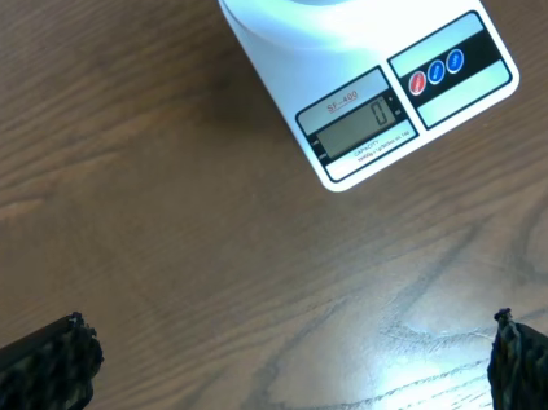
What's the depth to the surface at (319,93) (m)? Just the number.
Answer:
0.282
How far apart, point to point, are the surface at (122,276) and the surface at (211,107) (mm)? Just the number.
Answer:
143
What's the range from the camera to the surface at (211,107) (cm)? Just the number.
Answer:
31.7
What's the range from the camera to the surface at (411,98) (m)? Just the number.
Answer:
0.277
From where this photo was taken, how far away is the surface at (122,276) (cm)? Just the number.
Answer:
32.4
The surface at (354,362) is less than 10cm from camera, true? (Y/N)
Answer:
N
